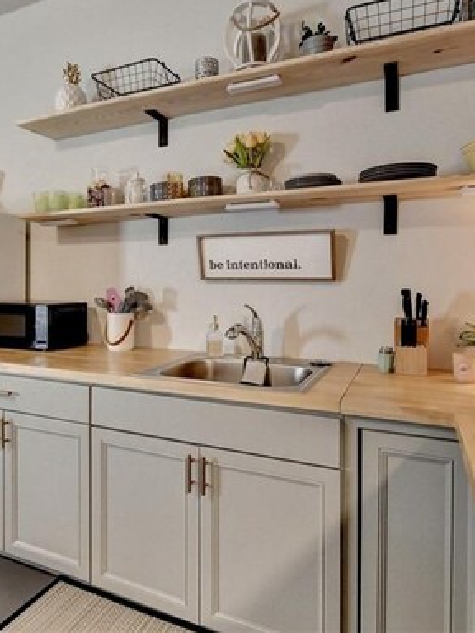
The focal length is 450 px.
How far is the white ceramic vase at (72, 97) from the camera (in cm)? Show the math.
Edges: (54, 98), (87, 98)
Real size ≈ 16.5 cm
Apparent size = 87 − 54 = 33 px
Depth = focal length × real size ÷ apparent size = 450 × 16.5 ÷ 33 = 225.0 cm
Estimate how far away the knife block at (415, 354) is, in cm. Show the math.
Edges: (404, 318), (404, 375)
Real size ≈ 20.7 cm
Apparent size = 375 − 318 = 57 px
Depth = focal length × real size ÷ apparent size = 450 × 20.7 ÷ 57 = 163.4 cm
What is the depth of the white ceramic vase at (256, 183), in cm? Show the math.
Edges: (234, 183), (272, 181)
Real size ≈ 16.4 cm
Apparent size = √((272 − 234)² + (183 − 181)²) = 38 px
Depth = focal length × real size ÷ apparent size = 450 × 16.4 ÷ 38 = 194.2 cm
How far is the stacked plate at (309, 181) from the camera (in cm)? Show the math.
Edges: (283, 185), (341, 180)
Real size ≈ 22.8 cm
Apparent size = √((341 − 283)² + (185 − 180)²) = 58 px
Depth = focal length × real size ÷ apparent size = 450 × 22.8 ÷ 58 = 176.9 cm
